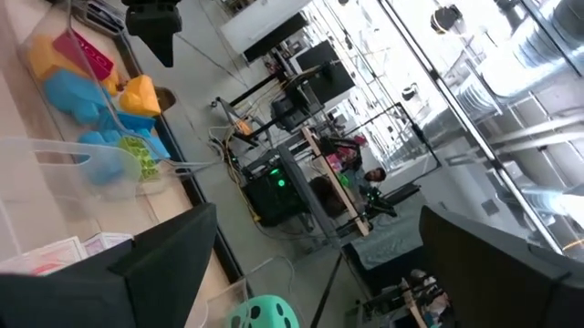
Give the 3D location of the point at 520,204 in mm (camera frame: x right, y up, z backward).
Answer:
(2863, -497, -3681)

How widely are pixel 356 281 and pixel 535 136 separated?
3.428 m

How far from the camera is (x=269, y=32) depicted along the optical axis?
5014 millimetres

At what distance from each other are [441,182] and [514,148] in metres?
1.094

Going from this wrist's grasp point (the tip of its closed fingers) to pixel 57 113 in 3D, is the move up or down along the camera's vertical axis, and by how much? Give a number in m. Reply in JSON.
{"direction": "up", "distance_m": 0.082}

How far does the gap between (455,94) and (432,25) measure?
0.955 meters

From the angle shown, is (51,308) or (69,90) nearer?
(51,308)

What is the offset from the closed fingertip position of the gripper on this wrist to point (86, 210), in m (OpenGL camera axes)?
(-0.238, -0.033, -0.218)

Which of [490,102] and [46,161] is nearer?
[46,161]

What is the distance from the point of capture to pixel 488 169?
4.187 meters

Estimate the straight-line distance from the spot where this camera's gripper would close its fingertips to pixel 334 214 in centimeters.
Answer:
327.6

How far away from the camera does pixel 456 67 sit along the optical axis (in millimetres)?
3689

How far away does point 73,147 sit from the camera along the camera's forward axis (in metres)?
0.259

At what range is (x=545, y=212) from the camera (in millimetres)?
3676

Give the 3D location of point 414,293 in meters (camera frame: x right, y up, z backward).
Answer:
(1.453, -1.525, -3.487)

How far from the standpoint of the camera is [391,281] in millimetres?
5479

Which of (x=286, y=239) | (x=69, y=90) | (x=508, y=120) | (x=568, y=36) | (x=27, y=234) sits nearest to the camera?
(x=27, y=234)

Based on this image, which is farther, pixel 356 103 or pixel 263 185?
pixel 356 103

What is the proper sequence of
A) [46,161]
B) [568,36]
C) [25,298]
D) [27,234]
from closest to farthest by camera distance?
[25,298] → [27,234] → [46,161] → [568,36]

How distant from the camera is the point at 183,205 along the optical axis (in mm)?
493

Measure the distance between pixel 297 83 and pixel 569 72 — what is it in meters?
2.272

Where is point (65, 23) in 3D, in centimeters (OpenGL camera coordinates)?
(-26.0, 16.3, -33.9)

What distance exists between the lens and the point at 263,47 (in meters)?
5.169

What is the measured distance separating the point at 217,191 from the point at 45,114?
2276 mm

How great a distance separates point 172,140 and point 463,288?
1.743 ft

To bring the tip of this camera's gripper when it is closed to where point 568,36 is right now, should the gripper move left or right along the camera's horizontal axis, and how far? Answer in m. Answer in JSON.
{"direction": "right", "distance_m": 1.940}

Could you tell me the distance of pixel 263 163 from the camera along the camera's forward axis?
3330 millimetres
